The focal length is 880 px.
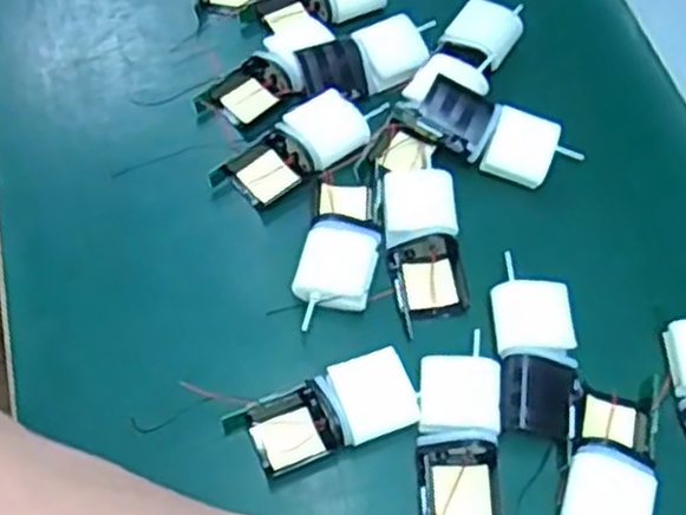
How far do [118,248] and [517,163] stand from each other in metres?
0.216

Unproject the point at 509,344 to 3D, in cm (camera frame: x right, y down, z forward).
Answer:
(8.1, 4.2, 42.6)

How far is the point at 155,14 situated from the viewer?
1.728ft

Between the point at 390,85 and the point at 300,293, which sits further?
the point at 390,85

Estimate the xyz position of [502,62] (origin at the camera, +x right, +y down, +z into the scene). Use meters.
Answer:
(0.094, -0.116, 0.520)

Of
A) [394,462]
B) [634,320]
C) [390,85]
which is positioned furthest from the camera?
[390,85]

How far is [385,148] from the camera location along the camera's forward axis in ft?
1.582

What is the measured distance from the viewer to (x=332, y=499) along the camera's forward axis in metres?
0.398

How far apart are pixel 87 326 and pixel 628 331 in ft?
0.879

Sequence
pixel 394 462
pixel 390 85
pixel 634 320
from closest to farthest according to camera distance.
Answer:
1. pixel 394 462
2. pixel 634 320
3. pixel 390 85

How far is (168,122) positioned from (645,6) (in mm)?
315

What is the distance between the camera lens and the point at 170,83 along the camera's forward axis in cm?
50.3

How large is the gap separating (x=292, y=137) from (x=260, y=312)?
0.337ft

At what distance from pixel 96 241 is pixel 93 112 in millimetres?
83

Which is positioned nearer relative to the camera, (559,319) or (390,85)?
(559,319)

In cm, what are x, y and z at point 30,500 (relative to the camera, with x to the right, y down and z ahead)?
(-8.1, 6.3, 22.6)

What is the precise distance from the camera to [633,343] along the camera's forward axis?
1.438 ft

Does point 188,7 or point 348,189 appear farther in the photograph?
point 188,7

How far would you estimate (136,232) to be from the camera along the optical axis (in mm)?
455

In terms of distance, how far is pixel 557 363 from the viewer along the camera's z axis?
418 mm

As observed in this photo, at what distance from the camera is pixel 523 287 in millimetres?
430

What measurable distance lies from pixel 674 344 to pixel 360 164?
0.185 metres

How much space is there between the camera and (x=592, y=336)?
43.4cm
